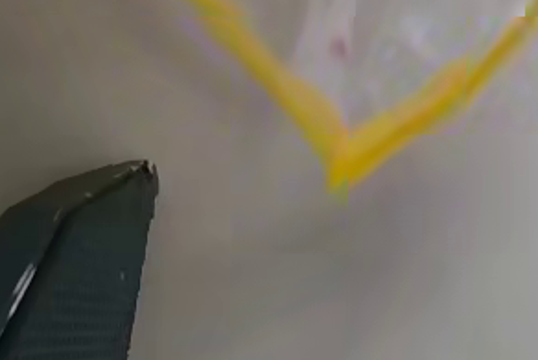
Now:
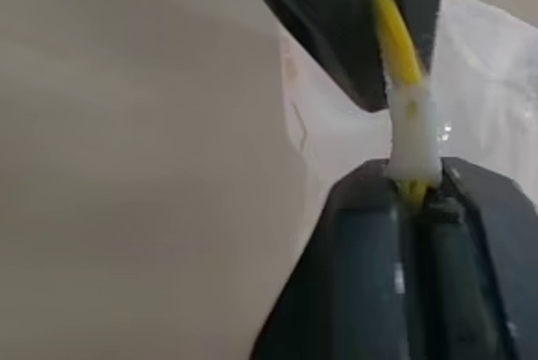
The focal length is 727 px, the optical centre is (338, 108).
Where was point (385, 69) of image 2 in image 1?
moved
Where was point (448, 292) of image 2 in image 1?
on the gripper
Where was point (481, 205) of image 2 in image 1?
on the gripper
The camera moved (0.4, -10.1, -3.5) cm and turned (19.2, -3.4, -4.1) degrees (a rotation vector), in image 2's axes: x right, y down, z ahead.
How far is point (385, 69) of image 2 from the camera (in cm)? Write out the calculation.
Match in image 1: it moved, so can't triangulate
Estimated depth: about 9.4 cm
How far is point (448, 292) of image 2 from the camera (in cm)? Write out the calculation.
Match in image 1: it moves with the camera, so can't triangulate
Estimated depth: about 6.4 cm
